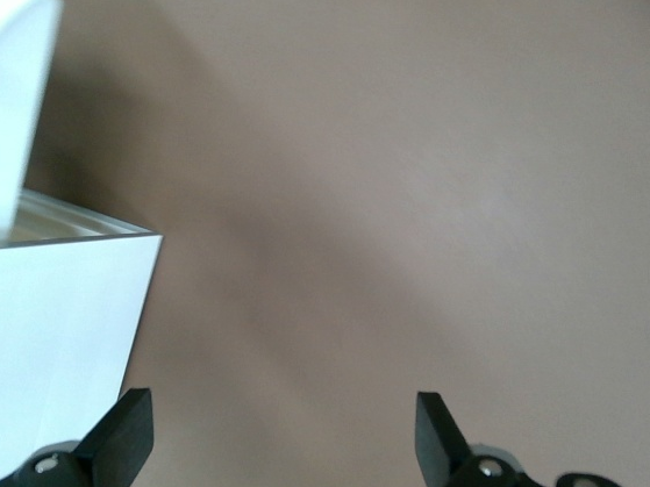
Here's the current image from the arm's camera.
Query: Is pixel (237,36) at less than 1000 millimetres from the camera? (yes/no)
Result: Yes.
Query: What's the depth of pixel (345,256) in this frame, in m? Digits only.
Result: 0.505
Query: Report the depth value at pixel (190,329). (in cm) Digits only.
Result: 54.6
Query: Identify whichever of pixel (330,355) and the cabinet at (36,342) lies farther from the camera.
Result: pixel (330,355)
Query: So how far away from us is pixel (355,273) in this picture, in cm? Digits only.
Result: 50.4
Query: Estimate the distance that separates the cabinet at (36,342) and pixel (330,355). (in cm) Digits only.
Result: 29.3
